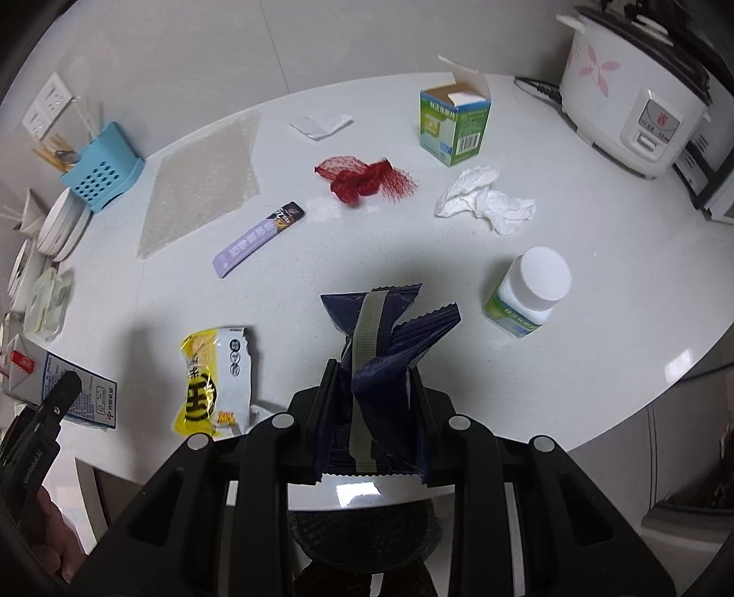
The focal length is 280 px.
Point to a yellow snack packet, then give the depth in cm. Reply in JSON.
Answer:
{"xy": [216, 381], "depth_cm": 19.8}

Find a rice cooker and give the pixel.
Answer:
[633,97]

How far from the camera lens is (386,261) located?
0.23 m

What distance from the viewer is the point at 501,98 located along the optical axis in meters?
0.33

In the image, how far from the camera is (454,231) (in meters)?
0.24

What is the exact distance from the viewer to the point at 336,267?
23.7 cm

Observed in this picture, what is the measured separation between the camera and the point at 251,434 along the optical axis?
0.216ft

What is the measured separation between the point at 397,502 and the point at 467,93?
13.88 inches

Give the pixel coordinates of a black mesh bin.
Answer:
(363,533)

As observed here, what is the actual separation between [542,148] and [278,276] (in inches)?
13.83

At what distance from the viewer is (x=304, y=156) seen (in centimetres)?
29.8

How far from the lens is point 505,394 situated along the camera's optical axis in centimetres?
18.6

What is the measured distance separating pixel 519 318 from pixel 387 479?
145mm

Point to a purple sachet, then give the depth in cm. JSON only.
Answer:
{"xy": [257, 239], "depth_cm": 25.2}

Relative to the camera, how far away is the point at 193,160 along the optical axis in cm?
33.6

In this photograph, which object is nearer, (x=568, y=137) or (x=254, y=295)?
(x=254, y=295)

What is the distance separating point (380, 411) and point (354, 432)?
0.01 metres

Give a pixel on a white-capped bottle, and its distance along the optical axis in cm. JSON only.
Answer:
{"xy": [528, 294], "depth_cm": 15.0}

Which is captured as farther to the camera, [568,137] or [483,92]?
[568,137]

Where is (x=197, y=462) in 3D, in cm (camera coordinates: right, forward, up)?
(-4.5, 5.3, -4.2)

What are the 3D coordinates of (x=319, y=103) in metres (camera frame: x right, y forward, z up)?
(-0.083, 0.347, 0.296)

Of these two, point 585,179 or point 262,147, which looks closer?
point 585,179

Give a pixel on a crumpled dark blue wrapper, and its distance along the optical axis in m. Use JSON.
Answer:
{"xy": [386, 331], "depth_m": 0.100}
